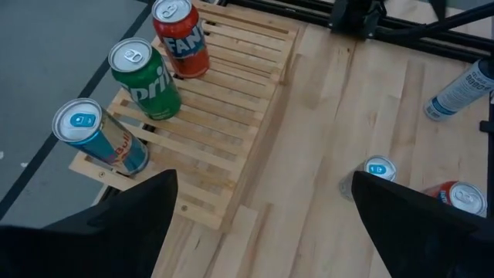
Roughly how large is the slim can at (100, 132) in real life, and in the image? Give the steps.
True size ≈ 13.2 cm
Edges: (59, 110), (148, 158)
Size in pixels = √((148 − 59)² + (158 − 110)²) = 101 px
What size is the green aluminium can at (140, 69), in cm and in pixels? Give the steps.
True size ≈ 12.3 cm
Edges: (118, 43), (176, 112)
Size in pixels = √((176 − 118)² + (112 − 43)²) = 90 px
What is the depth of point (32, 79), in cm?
167.4
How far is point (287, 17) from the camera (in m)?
0.712
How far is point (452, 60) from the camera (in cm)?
64.7
